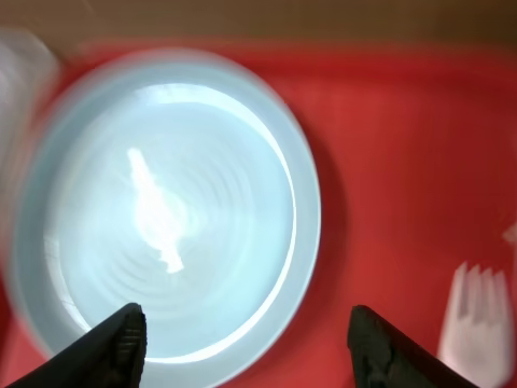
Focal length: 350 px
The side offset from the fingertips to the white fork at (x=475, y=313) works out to 10.2 cm to the right.
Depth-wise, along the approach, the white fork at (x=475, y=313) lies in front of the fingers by 4.7 cm.
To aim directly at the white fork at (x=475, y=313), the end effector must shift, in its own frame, down.
